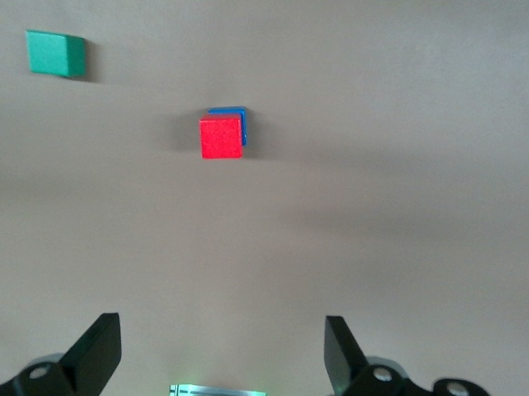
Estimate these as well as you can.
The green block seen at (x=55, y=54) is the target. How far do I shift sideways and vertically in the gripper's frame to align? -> left by 0.227 metres, then up by 0.206 metres
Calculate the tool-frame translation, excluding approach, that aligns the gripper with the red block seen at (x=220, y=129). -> left by 0.021 metres, then up by 0.112 metres
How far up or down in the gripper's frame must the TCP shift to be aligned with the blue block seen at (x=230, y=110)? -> up by 0.142 metres
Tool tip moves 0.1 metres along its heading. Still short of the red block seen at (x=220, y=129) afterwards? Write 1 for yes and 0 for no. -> 1
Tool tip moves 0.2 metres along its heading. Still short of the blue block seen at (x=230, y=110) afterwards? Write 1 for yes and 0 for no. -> 1
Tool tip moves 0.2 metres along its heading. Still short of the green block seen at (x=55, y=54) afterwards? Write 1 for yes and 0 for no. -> 1
